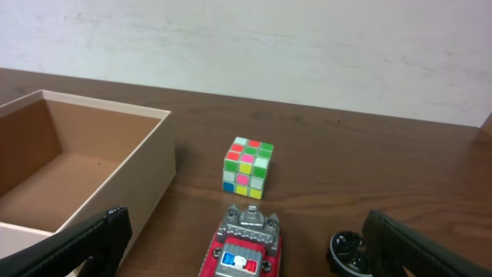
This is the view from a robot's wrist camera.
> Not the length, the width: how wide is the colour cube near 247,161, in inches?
2.2 inches
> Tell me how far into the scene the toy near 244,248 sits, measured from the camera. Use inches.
7.1 inches
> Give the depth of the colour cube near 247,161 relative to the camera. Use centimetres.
31.2 centimetres
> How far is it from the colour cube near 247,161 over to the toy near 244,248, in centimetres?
14.1 centimetres
